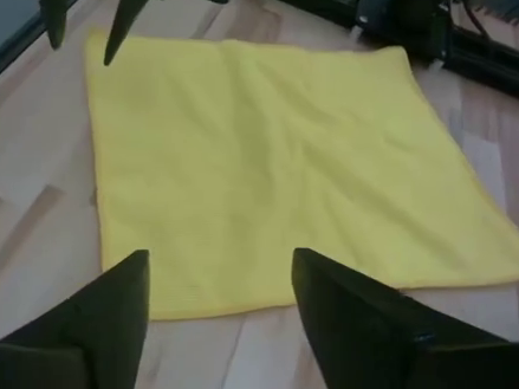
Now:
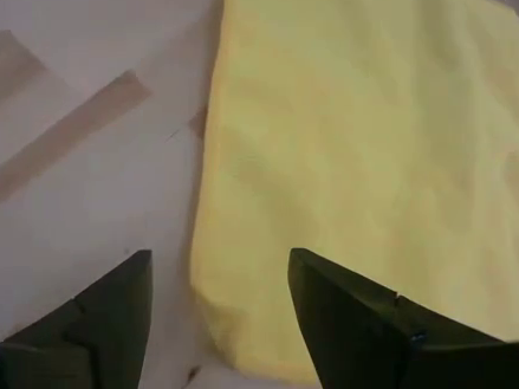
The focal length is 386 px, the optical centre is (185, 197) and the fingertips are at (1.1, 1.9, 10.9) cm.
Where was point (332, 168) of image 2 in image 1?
[180, 196]
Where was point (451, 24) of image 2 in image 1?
[245, 79]
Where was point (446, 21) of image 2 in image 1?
[242, 79]
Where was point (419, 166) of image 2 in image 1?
[241, 174]
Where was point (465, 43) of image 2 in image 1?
[259, 87]
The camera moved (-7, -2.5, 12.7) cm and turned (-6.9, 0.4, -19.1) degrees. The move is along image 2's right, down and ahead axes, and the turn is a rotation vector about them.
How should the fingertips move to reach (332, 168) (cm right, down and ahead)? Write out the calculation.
Same point in image 1: (180, 196)
Lens distortion: small
With the camera's turn undone = (180, 196) rotated by (6.9, -0.4, 19.1) degrees = (186, 148)
Disparity in x = 186 - 332 = -146 px
Pixels from centre = 186 - 185 = 1 px
Depth = (focal length × move right - pixels from centre × move ahead) / disparity = (386 × (-7) - 1 × 12.7) / (-146) = (-2702 - 12.7) / (-146) = -2714.7 / (-146) = 18.6 cm
Right of the camera = (x - centre x) × depth / focal length = (332 - 185) × 18.6 / 386 = 7.1 cm
Down from the camera = (y - centre y) × depth / focal length = (168 - 197) × 18.6 / 386 = -1.4 cm
From the fingertips = (right, down, depth) - fingertips = (7.1, -1.4, 18.6) - (1.1, 1.9, 10.9) = (6.0, -3.3, 7.7) cm
Between the fingers? no
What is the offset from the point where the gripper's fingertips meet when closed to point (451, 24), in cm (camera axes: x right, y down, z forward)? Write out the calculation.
Same point in image 1: (245, 79)
Lens distortion: small
With the camera's turn undone = (245, 79) rotated by (6.9, -0.4, 19.1) degrees = (289, 54)
Disparity in x = 289 - 451 = -162 px
Pixels from centre = 289 - 185 = 104 px
Depth = (focal length × move right - pixels from centre × move ahead) / disparity = (386 × (-7) - 104 × 12.7) / (-162) = (-2702 - 1320.8) / (-162) = -4022.8 / (-162) = 24.8 cm
Right of the camera ≈ 17.3 cm
Down from the camera ≈ -11.3 cm
From the fingertips = (right, down, depth) - fingertips = (17.3, -11.3, 24.8) - (1.1, 1.9, 10.9) = (16.2, -13.2, 13.9) cm
Between the fingers? no
